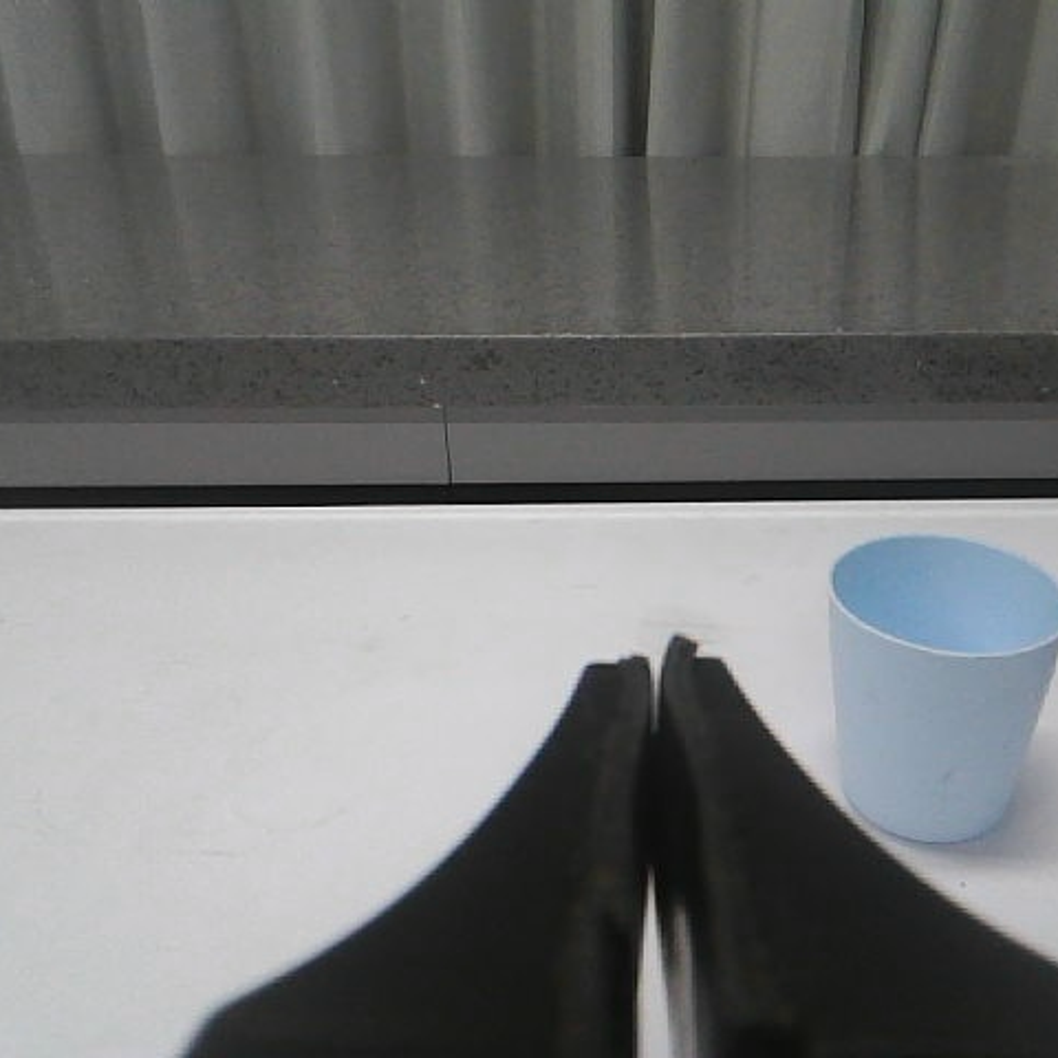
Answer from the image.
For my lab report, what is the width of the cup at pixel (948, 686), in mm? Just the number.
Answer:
67
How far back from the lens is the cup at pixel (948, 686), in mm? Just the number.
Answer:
327
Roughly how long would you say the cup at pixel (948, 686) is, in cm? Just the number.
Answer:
10.4
